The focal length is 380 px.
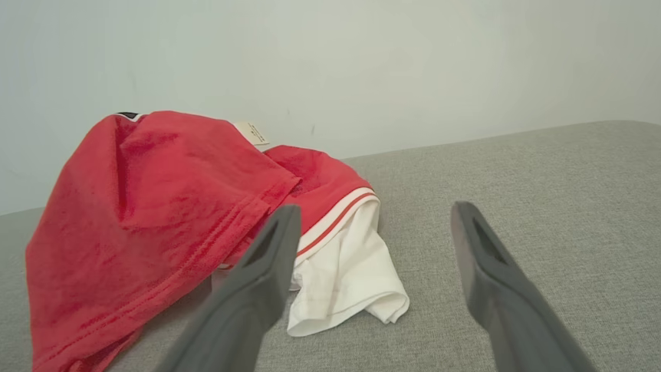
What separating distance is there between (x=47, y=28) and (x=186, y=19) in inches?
9.11

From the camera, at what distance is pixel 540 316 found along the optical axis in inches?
2.67

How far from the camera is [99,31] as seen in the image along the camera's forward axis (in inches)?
25.97

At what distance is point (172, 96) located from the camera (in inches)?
26.98

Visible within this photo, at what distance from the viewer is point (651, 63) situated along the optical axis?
53.4cm

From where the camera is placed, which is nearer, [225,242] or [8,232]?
[225,242]

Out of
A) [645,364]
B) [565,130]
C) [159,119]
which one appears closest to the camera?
[645,364]

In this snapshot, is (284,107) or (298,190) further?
(284,107)

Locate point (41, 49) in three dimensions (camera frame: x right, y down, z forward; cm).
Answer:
(-46.4, -22.1, 68.6)

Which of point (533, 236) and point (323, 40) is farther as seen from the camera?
point (323, 40)

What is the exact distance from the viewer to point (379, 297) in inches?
9.15

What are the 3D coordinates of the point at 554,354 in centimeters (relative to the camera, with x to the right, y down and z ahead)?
(4.0, 3.0, 6.0)

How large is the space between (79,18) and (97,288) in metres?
0.56

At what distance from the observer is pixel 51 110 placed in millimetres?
730

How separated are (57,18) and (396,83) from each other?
0.54 m

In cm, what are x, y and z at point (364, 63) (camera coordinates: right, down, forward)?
(5.7, -19.6, 61.4)

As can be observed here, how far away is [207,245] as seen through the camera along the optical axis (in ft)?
0.85

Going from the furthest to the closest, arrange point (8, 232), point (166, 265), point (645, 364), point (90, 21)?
1. point (90, 21)
2. point (8, 232)
3. point (166, 265)
4. point (645, 364)

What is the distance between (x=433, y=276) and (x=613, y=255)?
12.7cm

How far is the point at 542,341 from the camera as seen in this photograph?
6.3 centimetres

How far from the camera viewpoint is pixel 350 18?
0.59 metres

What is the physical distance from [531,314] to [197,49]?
0.67 meters

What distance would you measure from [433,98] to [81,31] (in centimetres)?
57.0
